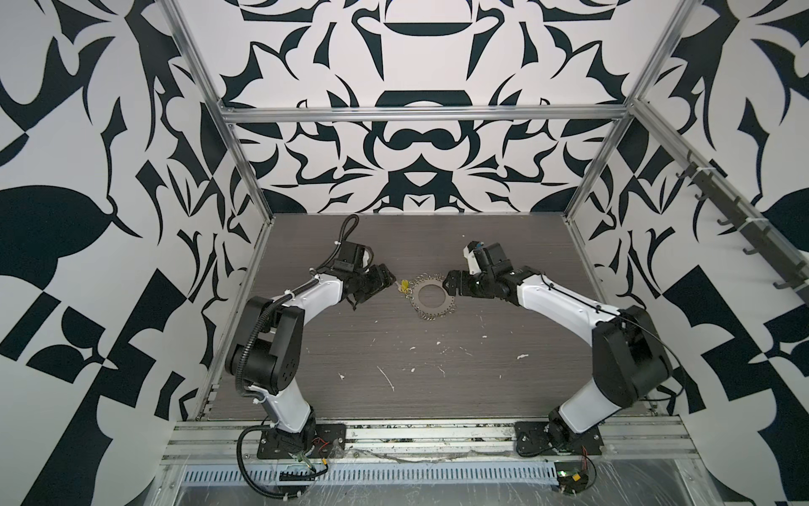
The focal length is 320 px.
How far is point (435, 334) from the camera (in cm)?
93.0
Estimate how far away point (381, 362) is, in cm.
88.6
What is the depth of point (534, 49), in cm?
83.5
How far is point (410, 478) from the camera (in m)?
0.714
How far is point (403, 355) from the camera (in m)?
0.888
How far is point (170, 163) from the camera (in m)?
0.759
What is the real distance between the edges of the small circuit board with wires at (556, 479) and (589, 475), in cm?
7.6
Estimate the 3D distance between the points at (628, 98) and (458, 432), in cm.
102.8
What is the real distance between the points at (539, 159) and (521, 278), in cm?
61.8
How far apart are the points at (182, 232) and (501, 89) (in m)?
0.940
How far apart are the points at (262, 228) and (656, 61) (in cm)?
135.0
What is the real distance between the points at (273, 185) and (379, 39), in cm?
63.0
